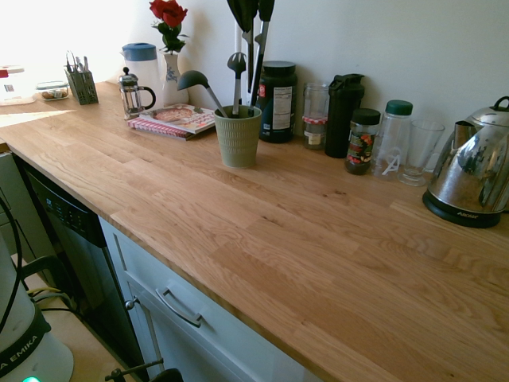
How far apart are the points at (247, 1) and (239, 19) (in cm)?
4.6
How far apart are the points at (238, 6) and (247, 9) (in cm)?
1.9
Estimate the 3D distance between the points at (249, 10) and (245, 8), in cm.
1.7
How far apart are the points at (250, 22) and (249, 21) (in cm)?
0.8
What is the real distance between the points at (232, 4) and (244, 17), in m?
0.04
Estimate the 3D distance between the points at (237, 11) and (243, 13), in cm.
1.6
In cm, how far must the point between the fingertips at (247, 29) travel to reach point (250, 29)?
1.0
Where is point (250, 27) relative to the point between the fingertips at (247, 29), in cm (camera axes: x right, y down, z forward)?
0.7, -0.2, -0.7
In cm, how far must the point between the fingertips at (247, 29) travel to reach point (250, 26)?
1.2
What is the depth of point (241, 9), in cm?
67.2
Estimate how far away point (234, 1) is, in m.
0.66
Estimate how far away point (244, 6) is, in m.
0.66
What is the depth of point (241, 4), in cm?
66.1
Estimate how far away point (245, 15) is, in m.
0.68
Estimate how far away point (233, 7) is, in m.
0.68
